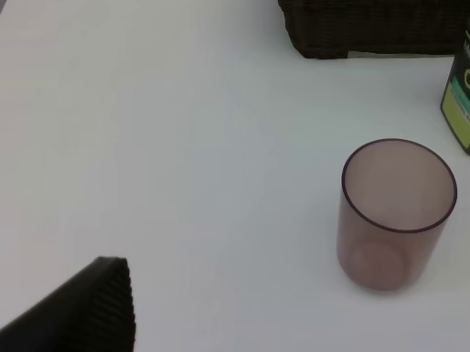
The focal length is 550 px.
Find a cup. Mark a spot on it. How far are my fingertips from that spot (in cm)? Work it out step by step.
Where the fingertips would meet: at (312, 271), depth ≈ 12.4 cm
Cup: at (399, 187), depth ≈ 37.9 cm
Ahead = object depth − fingertip depth = 37.9 − 12.4 = 25.5 cm
Right of the fingertips ≈ 6.6 cm
Down from the fingertips ≈ 0.5 cm
Distance = √(ahead² + right² + down²) = √(25.5² + 6.6² + 0.5²) = 26.3 cm
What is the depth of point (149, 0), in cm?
59.1
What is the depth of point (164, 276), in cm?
38.4
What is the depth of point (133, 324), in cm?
12.3
